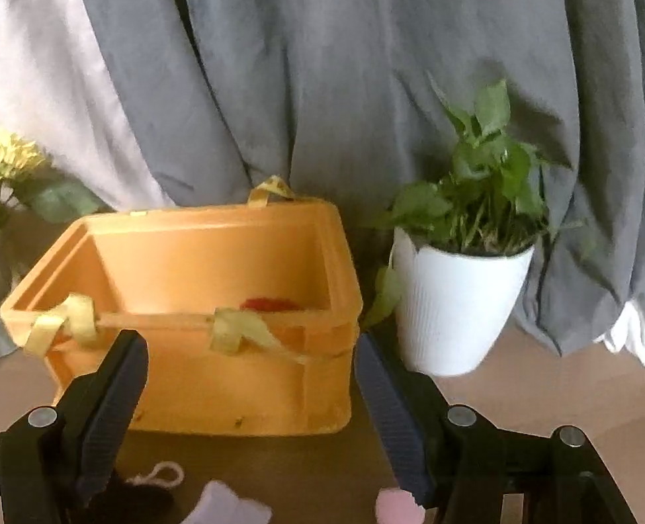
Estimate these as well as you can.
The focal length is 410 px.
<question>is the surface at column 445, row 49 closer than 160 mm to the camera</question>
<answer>No</answer>
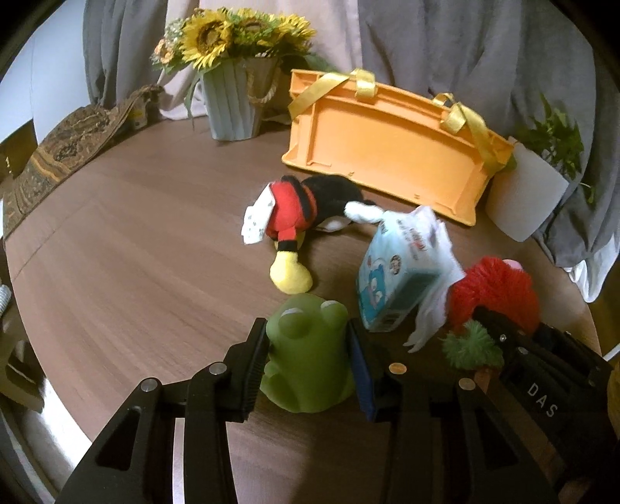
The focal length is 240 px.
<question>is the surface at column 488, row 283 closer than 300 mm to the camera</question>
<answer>Yes</answer>
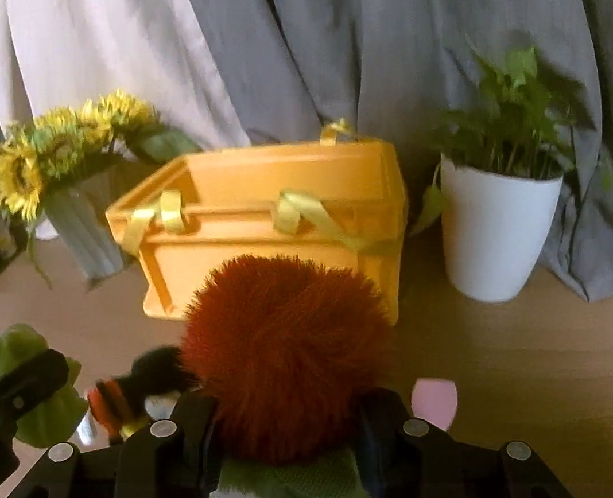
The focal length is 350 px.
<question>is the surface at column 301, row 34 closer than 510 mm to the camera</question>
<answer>Yes</answer>
